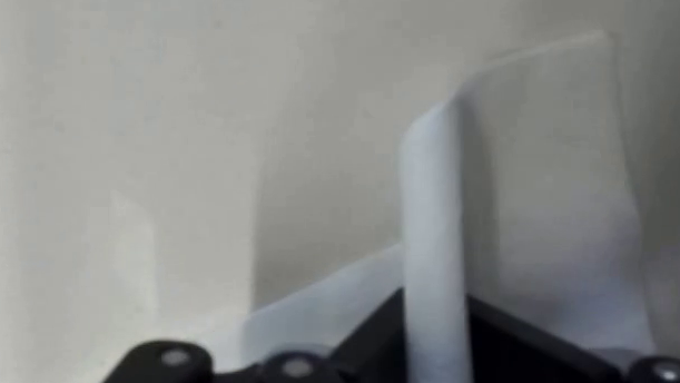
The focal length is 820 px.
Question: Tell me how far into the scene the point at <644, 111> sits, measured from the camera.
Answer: About 6.7 inches.

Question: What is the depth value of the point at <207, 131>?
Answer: Approximately 6.1 inches.

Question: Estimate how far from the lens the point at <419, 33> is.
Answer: Approximately 6.2 inches.

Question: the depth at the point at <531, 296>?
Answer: It's about 6.9 inches away.

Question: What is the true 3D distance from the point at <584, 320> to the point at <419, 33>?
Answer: approx 2.8 inches

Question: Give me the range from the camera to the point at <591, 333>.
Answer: About 7.0 inches.

